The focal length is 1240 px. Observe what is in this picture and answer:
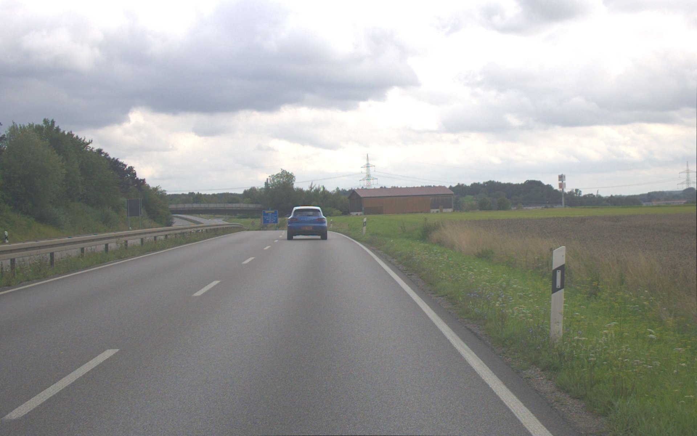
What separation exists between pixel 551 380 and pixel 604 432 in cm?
239

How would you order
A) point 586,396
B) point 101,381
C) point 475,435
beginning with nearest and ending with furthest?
1. point 475,435
2. point 586,396
3. point 101,381

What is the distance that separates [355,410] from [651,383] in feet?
7.91

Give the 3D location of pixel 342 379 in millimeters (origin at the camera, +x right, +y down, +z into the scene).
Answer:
(-34, 1417, 10704)

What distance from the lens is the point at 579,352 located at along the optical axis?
11.4m

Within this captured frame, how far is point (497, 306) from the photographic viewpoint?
16765 mm

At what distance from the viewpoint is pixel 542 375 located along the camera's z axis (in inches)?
433

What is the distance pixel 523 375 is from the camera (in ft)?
36.4

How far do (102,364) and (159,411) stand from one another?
115 inches

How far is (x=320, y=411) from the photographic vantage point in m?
9.04

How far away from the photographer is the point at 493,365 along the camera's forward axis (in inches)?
457

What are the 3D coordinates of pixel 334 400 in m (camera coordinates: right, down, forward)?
(-0.09, 1.44, 9.60)

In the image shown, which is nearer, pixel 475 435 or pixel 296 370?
pixel 475 435

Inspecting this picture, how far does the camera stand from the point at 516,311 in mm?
16034

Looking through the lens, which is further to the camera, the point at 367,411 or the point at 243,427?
the point at 367,411

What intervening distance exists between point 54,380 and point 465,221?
4420 centimetres

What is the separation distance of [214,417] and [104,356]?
12.1ft

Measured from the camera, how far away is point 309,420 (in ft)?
28.3

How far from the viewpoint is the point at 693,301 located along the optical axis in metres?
18.6

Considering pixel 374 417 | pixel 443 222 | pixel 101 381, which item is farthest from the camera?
pixel 443 222

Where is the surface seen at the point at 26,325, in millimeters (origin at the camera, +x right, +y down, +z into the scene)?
(-4028, 1396, 15683)

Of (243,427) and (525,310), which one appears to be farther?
(525,310)

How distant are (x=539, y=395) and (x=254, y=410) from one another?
7.73 feet
